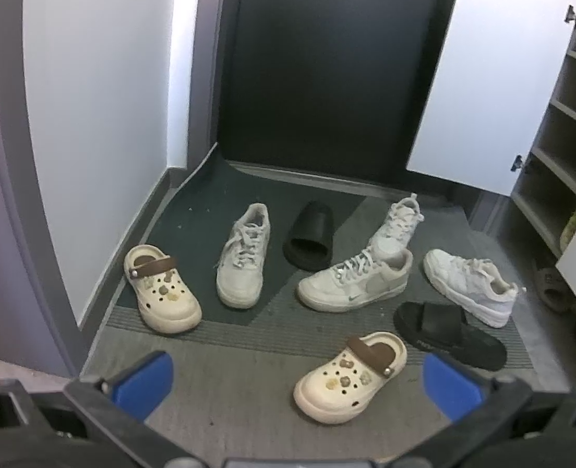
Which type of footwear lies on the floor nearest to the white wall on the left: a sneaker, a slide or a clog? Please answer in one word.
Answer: Clog
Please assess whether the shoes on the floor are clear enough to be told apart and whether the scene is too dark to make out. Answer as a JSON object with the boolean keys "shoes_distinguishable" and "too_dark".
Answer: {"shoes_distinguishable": true, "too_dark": false}
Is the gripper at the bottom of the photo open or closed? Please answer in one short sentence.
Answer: The gripper is open.
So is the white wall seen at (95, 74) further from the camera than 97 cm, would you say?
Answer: No
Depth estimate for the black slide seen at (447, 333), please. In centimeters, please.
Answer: 76.2 cm
